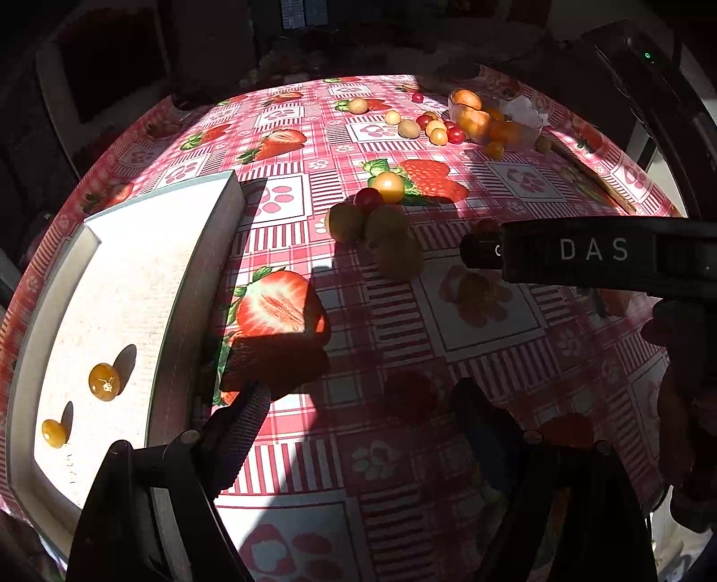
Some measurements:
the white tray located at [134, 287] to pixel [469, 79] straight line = 78 cm
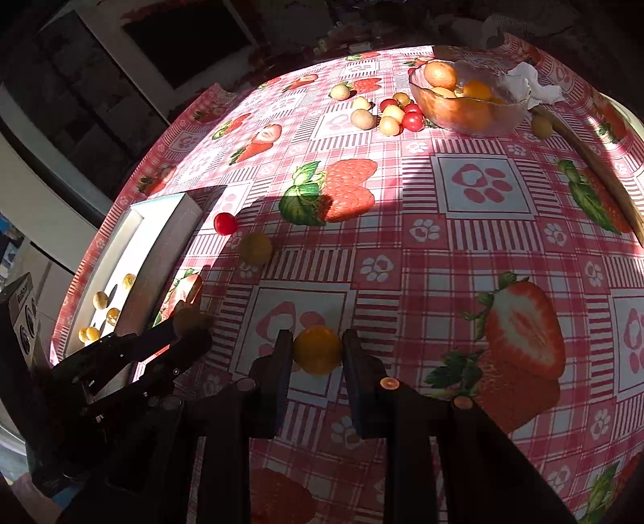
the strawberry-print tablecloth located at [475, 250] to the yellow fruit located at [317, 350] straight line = 11 cm
